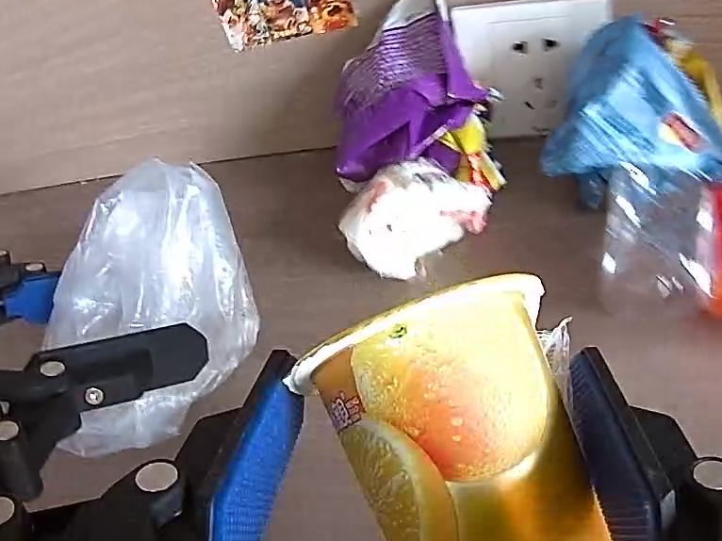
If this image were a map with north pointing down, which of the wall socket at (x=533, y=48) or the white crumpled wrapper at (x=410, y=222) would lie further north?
the white crumpled wrapper

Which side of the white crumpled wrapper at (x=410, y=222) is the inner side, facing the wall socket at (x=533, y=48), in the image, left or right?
right

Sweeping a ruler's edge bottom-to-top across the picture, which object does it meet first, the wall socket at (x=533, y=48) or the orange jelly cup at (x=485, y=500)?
the orange jelly cup

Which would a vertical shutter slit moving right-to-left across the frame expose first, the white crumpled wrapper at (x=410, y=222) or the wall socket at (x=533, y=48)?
the wall socket

